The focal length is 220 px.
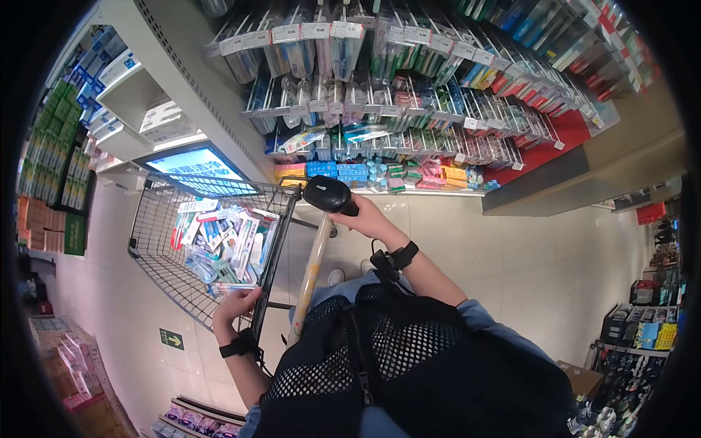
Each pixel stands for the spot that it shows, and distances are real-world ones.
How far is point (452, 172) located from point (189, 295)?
148.3 cm

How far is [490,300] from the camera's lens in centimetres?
158.2

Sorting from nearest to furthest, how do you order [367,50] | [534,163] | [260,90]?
[367,50]
[260,90]
[534,163]

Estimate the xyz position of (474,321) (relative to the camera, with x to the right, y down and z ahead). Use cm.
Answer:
(19.8, 15.9, 31.0)

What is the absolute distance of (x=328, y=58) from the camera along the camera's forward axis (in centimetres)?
51.5

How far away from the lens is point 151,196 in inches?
25.95

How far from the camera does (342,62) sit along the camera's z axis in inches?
19.93

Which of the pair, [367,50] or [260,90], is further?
[260,90]

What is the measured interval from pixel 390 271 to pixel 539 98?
95.3cm

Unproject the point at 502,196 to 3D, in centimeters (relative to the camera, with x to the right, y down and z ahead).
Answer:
(106.2, -21.2, 136.4)

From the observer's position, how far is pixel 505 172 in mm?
1211

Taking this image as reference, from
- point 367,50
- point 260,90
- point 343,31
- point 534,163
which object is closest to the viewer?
point 343,31

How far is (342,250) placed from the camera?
4.529ft

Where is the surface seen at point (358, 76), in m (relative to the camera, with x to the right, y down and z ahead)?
(0.012, -0.536, 0.680)

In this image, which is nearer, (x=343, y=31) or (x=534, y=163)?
(x=343, y=31)

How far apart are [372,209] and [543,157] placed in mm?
1108

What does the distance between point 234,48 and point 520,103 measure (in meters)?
1.105

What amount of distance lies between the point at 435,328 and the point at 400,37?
536 mm

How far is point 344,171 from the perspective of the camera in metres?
1.238

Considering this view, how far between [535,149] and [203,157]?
5.417ft

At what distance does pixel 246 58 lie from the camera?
0.491 metres

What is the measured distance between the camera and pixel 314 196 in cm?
42.0
